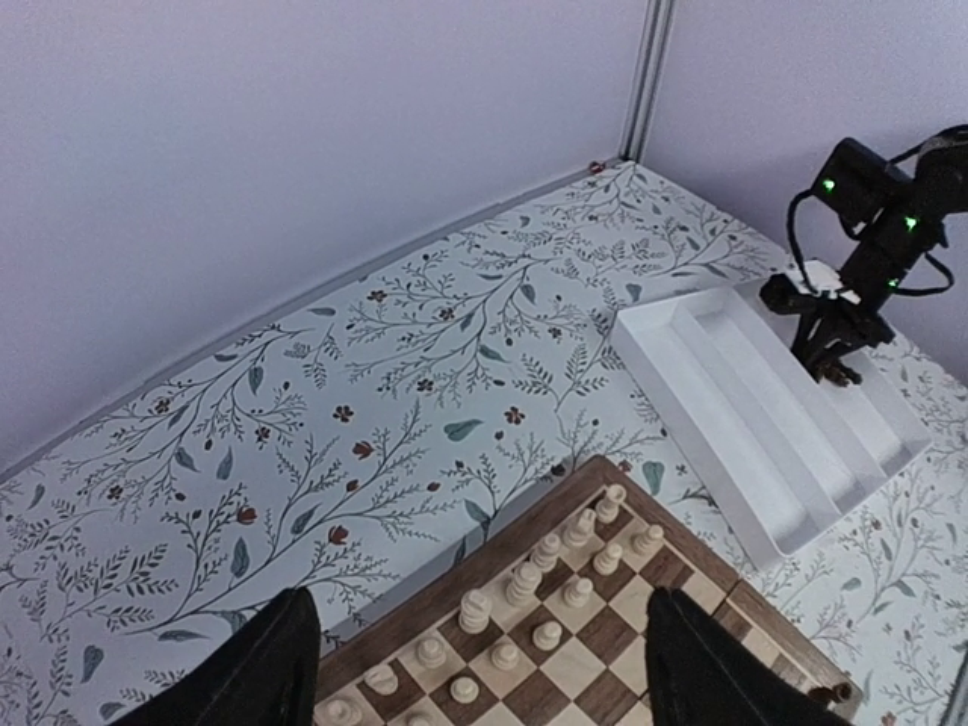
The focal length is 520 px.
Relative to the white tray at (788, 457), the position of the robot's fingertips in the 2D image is lower.
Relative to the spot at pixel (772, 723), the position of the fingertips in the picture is higher.
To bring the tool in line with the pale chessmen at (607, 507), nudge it right.
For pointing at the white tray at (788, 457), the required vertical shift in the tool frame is down.
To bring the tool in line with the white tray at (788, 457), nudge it right.
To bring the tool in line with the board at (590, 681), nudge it right.
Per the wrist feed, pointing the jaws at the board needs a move down.
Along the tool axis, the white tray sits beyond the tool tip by 25 centimeters.
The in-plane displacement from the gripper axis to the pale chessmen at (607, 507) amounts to 8 centimeters right and 15 centimeters down.
